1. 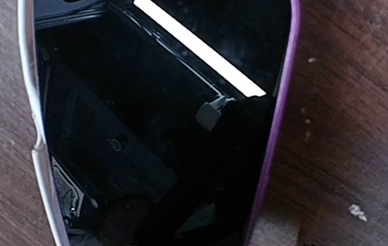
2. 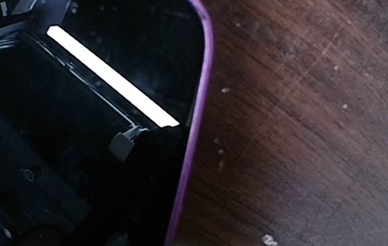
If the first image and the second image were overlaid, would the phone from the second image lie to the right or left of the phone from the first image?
left
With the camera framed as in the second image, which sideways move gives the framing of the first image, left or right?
left
